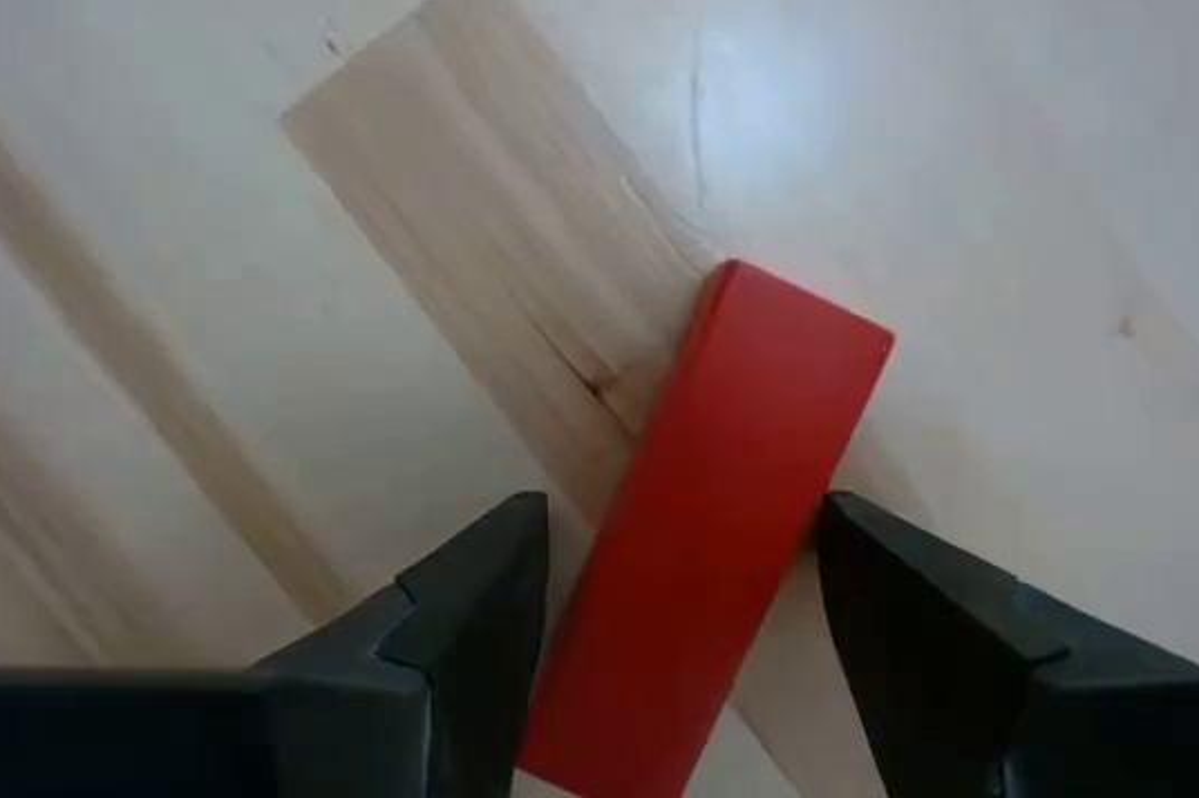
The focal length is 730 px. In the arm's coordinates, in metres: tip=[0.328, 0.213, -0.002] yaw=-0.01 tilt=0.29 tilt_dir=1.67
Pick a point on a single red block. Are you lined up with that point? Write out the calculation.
Single red block: pixel (716, 533)
Where the gripper would land: (678, 521)
Offset right in the picture ≈ 0.004 m
Offset up in the picture ≈ 0.001 m
Picture right, in the arm's axes = (cos(yaw), sin(yaw)) = (cos(-0.01), sin(-0.01)) = (1.000, -0.010)
Picture up, in the arm's axes = (-sin(yaw), cos(yaw)) = (0.010, 1.000)
Move = offset right * picture right + offset up * picture up = 0.004 * (1.000, -0.010) + 0.001 * (0.010, 1.000) = (0.004, 0.001) m
Target = tip + move = (0.328, 0.213) + (0.004, 0.001) = (0.332, 0.214) m
Length of the move = sqrt(0.004^2 + 0.001^2) = 0.004 m
Lined up (within 0.02 m)? 0.004 < 0.02, so yes
